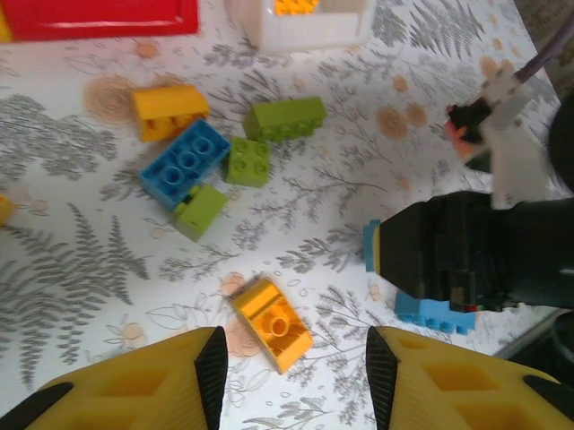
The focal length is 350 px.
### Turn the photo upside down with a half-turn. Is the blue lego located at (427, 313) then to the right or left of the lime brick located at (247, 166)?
left

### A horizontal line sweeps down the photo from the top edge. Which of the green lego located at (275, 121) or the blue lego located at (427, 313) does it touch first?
the green lego

